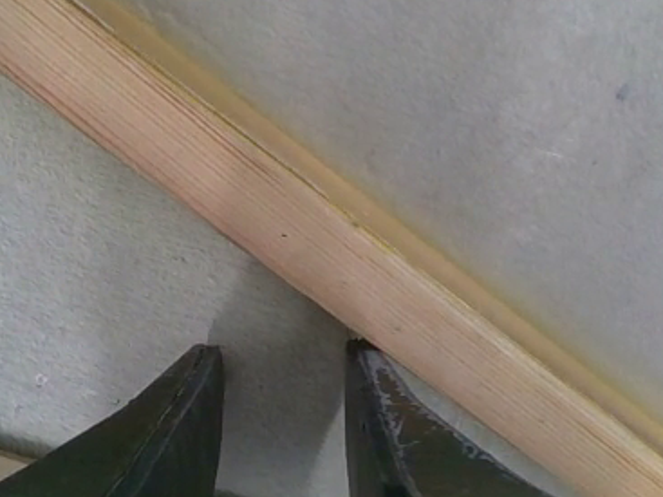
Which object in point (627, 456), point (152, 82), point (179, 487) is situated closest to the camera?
point (179, 487)

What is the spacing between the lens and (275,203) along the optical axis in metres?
0.140

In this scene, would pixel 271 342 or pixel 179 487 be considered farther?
pixel 271 342

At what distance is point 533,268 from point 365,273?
1.45 inches

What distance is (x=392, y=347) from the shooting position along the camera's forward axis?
148mm

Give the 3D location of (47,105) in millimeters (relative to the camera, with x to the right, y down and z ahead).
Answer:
(-49, -25, 134)

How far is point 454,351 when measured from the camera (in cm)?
14.8

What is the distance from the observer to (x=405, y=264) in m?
0.145

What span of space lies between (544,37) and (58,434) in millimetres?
121

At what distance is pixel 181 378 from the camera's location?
119 millimetres

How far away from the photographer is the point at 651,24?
149 millimetres

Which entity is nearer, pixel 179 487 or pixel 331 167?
pixel 179 487

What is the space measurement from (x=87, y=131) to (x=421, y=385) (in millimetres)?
80

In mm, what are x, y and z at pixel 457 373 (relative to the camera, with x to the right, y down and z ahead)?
(24, 24, 149)

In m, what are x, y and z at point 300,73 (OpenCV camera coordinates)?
(-0.006, -0.032, 0.143)

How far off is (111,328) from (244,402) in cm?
3.0

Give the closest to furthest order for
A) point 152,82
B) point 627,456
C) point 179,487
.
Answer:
point 179,487, point 152,82, point 627,456

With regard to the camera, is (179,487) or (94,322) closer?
(179,487)

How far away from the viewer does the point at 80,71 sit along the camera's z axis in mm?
132

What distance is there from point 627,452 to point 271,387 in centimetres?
7.2

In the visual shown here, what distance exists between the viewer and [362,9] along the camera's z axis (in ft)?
0.466

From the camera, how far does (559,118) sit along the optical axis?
15.1cm
